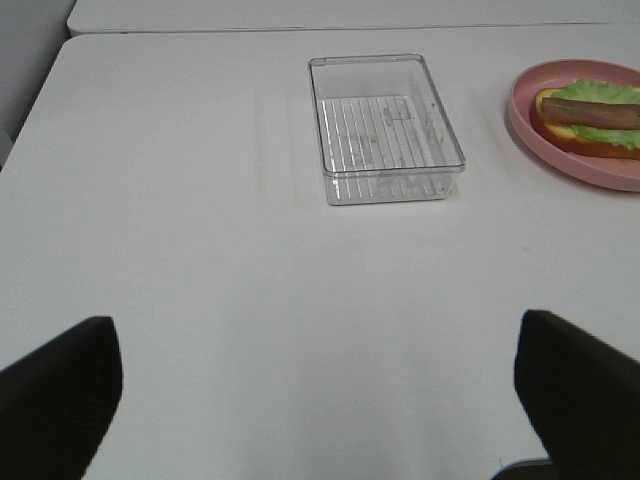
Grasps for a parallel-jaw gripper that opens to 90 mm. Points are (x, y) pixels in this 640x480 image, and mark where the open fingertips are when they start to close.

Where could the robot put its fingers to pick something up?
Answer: [[297, 166], [342, 158]]

